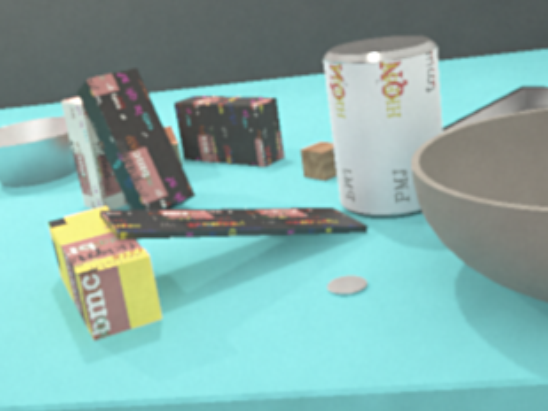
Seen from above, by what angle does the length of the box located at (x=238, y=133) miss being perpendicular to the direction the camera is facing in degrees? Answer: 38
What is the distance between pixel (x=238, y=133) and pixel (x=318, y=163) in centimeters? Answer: 9.7
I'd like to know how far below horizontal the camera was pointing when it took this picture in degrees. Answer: 19
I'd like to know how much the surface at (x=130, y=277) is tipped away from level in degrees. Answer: 90
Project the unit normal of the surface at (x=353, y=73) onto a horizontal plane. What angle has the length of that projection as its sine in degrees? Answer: 90
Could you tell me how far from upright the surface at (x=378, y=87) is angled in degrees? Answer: 0
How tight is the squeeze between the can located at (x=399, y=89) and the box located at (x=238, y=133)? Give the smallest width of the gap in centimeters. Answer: 11.8
